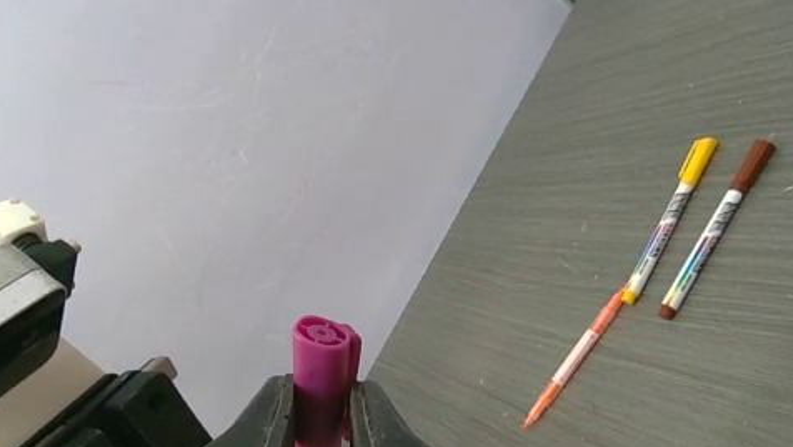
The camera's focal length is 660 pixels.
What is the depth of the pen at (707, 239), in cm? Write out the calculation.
True size: about 13.9 cm
Edges: (661, 316), (767, 141)
Size in pixels = sqrt((767 - 661)^2 + (316 - 141)^2) = 205 px
Distance from the camera = focal length * true size / size in pixels = 660 * 13.9 / 205 = 44.8 cm
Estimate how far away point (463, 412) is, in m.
0.601
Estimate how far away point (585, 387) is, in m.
0.489
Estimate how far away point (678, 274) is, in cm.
45.2
